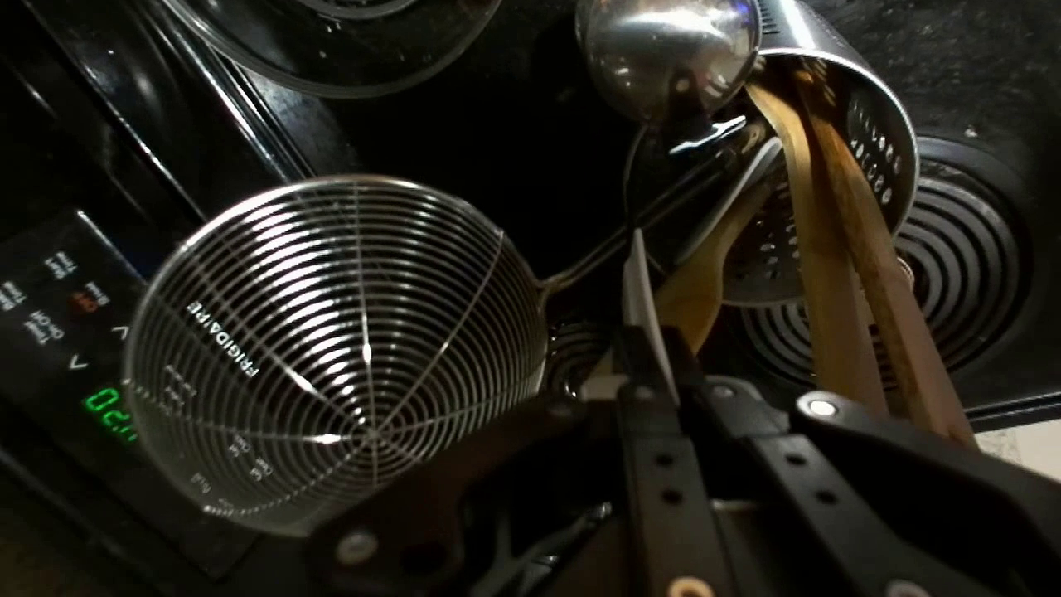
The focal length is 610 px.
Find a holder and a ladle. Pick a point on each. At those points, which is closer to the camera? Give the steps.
Holder: pixel (899, 157), depth ≈ 24.7 cm
Ladle: pixel (668, 58), depth ≈ 19.7 cm
Depths: 19.7 < 24.7
Answer: ladle
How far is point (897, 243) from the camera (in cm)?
43.3
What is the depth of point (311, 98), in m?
0.477
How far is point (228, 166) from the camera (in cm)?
48.4
